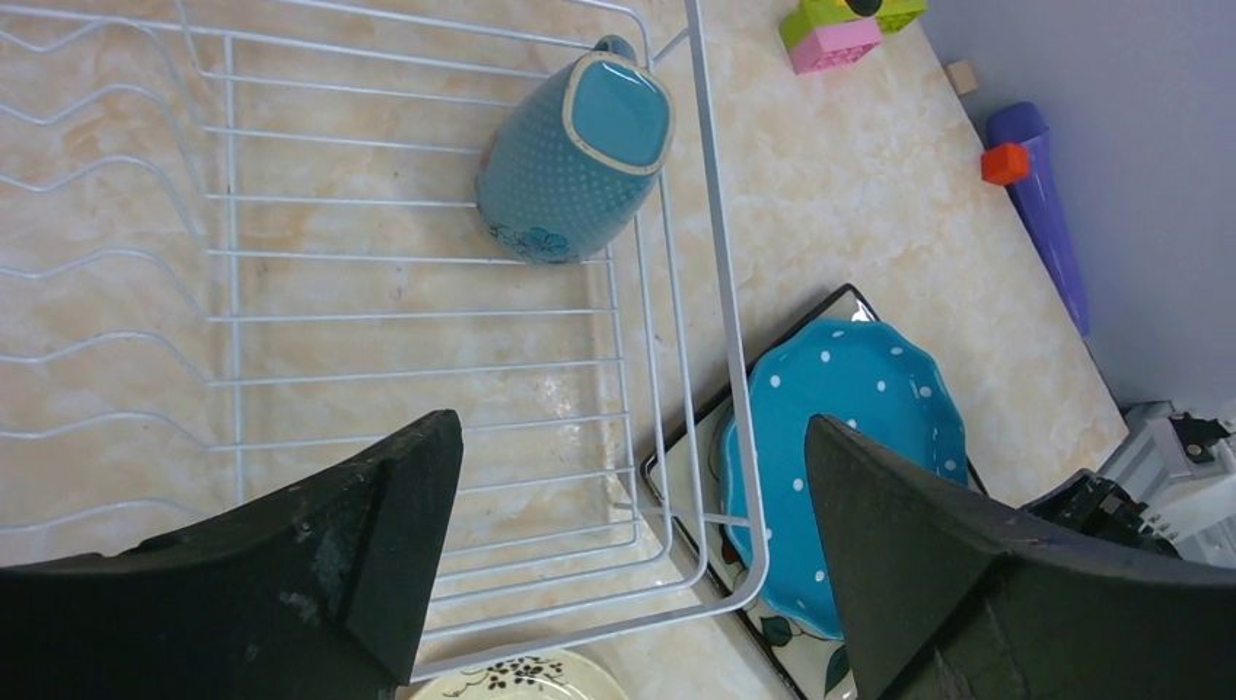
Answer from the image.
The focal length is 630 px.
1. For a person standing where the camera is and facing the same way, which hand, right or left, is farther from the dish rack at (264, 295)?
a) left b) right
b)
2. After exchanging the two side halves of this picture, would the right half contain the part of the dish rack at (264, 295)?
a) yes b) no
a)
